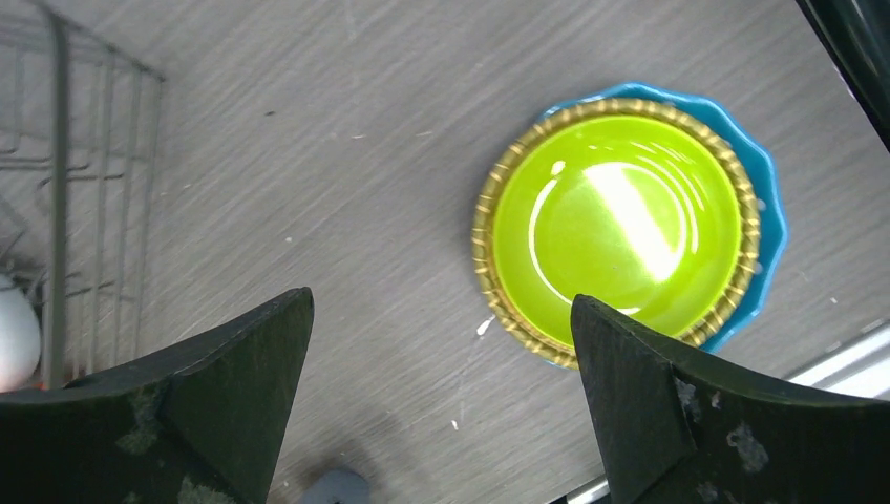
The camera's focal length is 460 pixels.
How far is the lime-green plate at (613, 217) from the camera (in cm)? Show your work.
Real size ≈ 16.6 cm
Opposite edges: (486, 251), (752, 204)
Size in the image = √((752 − 486)² + (251 − 204)²) = 270 px
Depth = focal length × real size / size in the image = 460 × 16.6 / 270 = 28.3 cm
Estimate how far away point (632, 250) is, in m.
0.292
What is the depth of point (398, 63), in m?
0.320
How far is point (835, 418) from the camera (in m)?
0.050
